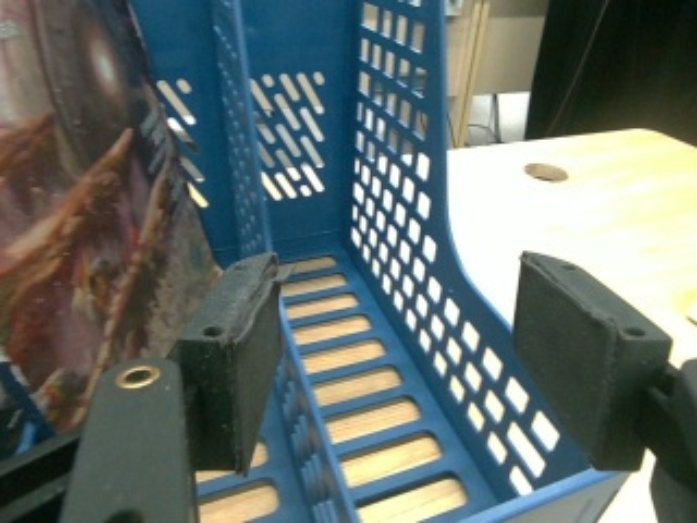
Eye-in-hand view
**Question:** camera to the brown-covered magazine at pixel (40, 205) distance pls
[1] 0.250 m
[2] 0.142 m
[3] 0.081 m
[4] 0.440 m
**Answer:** [2]

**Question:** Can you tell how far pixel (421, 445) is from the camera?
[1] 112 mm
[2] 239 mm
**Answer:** [2]

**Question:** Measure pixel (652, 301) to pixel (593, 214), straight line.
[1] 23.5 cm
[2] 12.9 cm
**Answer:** [2]

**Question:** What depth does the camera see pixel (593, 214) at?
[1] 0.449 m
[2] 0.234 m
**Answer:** [1]

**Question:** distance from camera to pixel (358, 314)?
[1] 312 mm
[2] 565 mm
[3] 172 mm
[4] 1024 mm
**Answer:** [1]

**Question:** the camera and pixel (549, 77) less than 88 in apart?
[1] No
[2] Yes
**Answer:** [2]

